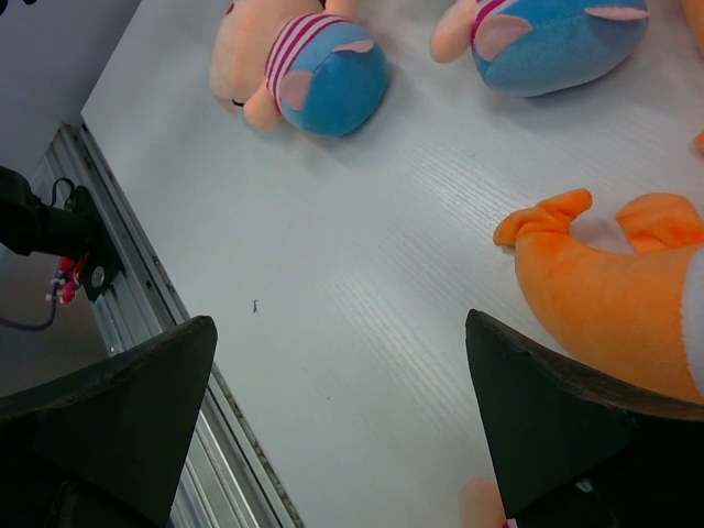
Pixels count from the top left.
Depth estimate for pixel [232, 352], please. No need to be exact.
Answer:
40 centimetres
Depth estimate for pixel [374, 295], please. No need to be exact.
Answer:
33 centimetres
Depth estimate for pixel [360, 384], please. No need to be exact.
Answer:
32 centimetres
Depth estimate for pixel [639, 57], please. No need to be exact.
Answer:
26 centimetres
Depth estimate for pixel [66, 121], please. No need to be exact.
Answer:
75 centimetres
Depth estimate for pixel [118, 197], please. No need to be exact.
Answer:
59 centimetres
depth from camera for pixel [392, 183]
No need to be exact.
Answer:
34 centimetres
